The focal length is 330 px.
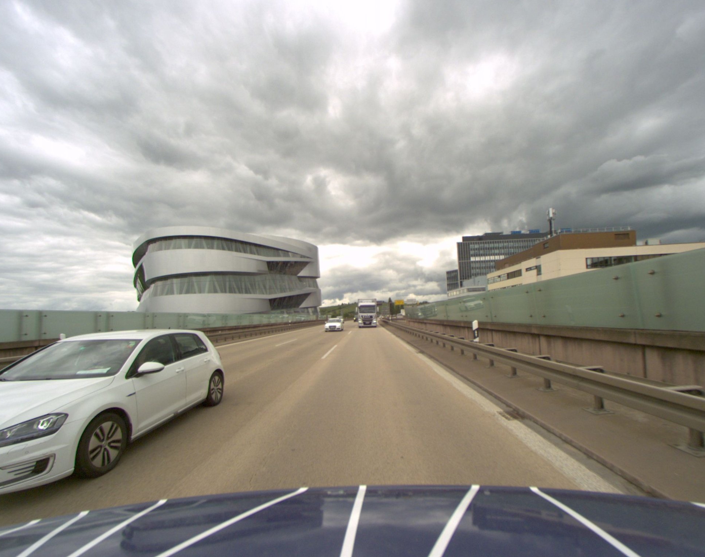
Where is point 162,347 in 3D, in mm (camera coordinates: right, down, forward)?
(-2765, 1027, 4878)

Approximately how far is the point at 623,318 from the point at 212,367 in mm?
6921

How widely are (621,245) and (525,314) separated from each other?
79.1 m

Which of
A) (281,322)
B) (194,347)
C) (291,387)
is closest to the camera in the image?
(194,347)

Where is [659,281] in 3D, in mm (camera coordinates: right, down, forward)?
(4194, 55, 4426)

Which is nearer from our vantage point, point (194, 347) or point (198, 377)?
point (198, 377)

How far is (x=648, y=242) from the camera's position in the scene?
7076cm

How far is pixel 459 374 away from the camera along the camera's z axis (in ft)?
27.2

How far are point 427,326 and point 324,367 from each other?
43.8 feet

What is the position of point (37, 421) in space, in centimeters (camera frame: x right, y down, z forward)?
(-292, 133, 305)

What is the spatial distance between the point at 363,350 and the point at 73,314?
461 inches

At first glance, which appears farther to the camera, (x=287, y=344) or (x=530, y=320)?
(x=287, y=344)

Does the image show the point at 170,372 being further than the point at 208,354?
No

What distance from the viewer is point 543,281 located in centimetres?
7239

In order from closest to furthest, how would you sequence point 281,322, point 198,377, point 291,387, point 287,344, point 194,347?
point 198,377 → point 194,347 → point 291,387 → point 287,344 → point 281,322

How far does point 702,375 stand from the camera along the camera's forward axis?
12.4 ft

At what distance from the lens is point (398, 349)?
15.7m

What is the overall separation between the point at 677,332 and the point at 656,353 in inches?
14.0

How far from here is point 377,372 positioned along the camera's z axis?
954 cm

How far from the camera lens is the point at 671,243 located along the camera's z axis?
66218mm

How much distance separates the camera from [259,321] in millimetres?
33827

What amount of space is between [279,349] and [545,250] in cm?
7492

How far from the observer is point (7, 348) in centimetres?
1033
